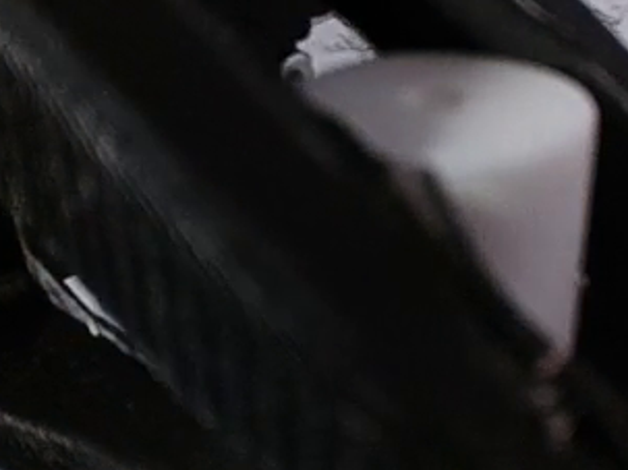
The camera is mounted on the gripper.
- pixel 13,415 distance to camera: 2.2 in.
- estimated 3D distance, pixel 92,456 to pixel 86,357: 0.3 in.
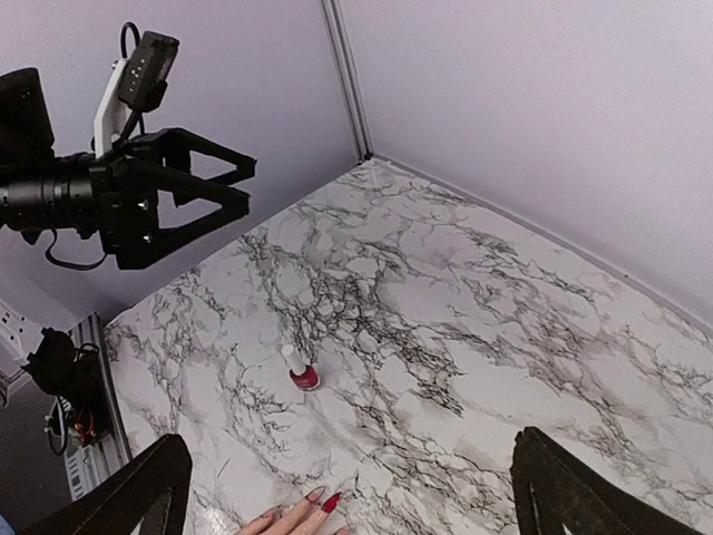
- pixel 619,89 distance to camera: 14.5 in.
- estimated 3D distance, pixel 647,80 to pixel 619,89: 1.7 in.
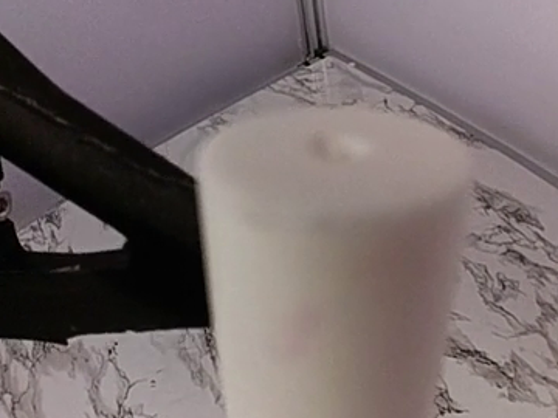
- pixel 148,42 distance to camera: 27.6 in.
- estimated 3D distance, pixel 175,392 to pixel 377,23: 22.2 in.
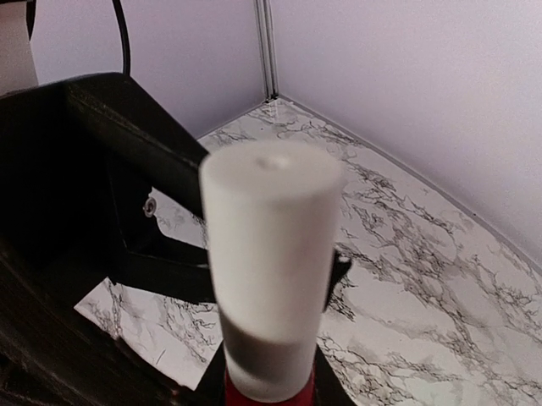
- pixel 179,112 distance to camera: 27.8 in.
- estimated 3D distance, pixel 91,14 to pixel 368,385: 31.5 in.
